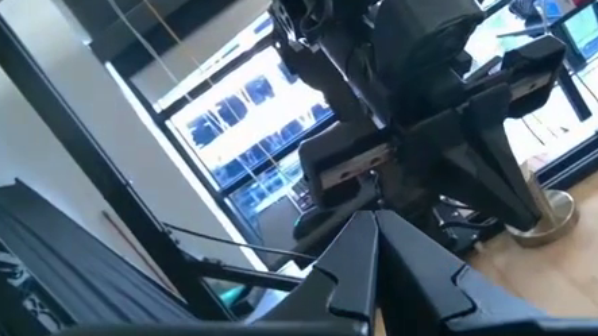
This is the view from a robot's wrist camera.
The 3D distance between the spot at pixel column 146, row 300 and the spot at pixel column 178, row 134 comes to 1.4 meters.
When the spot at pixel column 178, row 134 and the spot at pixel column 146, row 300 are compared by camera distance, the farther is the spot at pixel column 178, row 134.
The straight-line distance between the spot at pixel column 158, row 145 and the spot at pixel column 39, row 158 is 0.8 meters.
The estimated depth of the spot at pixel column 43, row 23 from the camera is 3.5 meters.
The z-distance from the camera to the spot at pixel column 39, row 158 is 3.5 meters.
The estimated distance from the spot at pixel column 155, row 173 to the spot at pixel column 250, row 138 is 0.8 meters.
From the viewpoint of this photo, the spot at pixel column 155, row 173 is 3.7 meters away.
